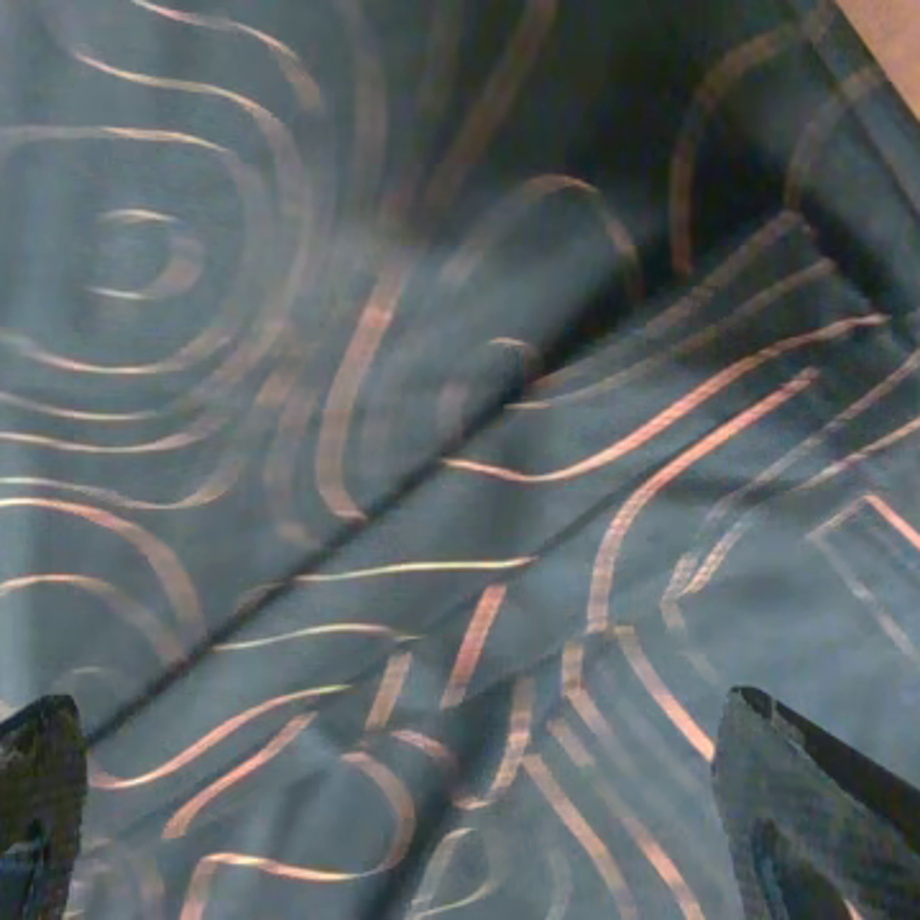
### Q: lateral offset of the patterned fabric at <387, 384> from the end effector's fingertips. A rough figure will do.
2 millimeters left

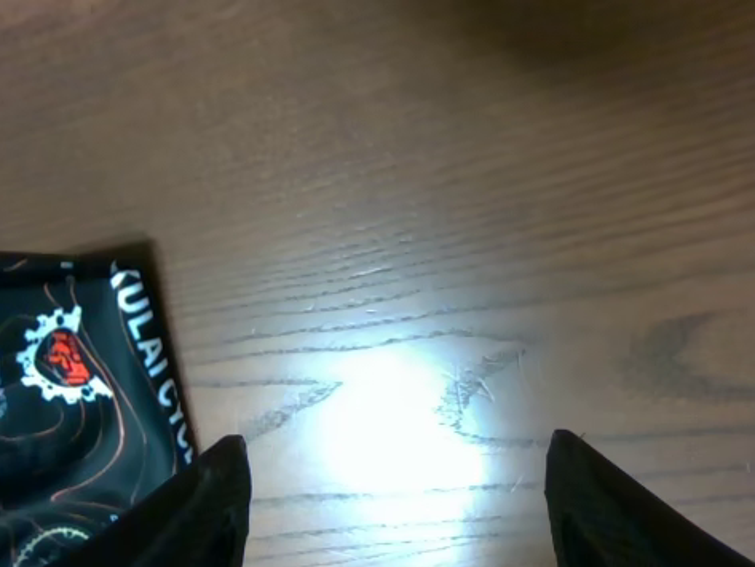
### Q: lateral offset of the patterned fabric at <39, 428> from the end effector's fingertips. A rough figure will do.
170 millimeters left

